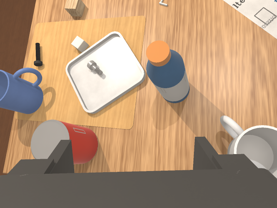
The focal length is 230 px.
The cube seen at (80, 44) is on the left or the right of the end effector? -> left
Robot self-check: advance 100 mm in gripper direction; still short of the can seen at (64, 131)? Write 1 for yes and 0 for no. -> 1
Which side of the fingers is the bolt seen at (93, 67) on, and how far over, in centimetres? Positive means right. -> -8.2
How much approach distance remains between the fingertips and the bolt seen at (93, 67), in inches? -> 13.9
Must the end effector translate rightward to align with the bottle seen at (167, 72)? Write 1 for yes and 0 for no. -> 1
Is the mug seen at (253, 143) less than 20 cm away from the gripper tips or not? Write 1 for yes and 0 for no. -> 0
